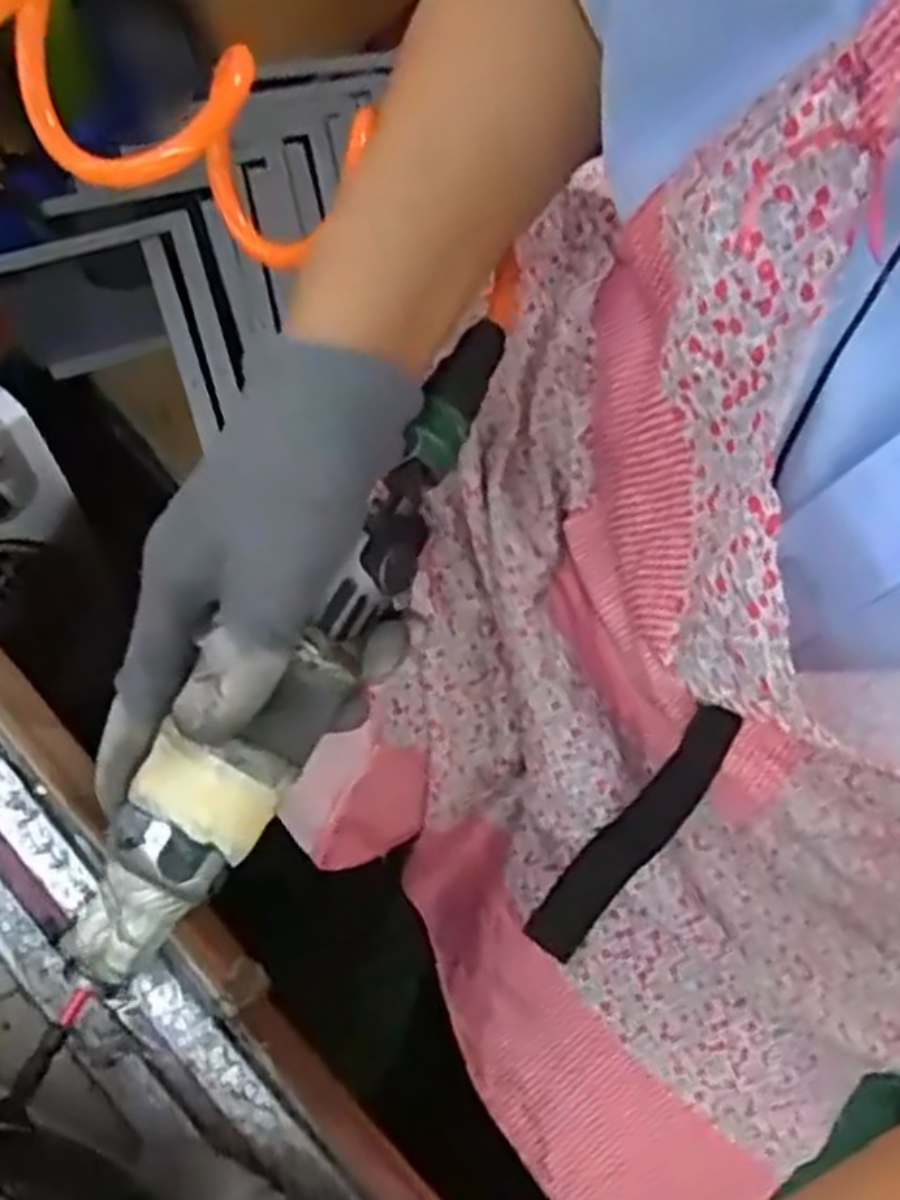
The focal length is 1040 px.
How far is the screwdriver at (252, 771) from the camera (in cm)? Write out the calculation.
Edge pixels: (500, 355), (0, 1108)
Real size across the line of sight ≈ 27.7 cm
Apparent size = √((500 - 0)² + (1108 - 355)²) = 904 px
Depth = focal length × real size / apparent size = 1040 × 27.7 / 904 = 31.9 cm
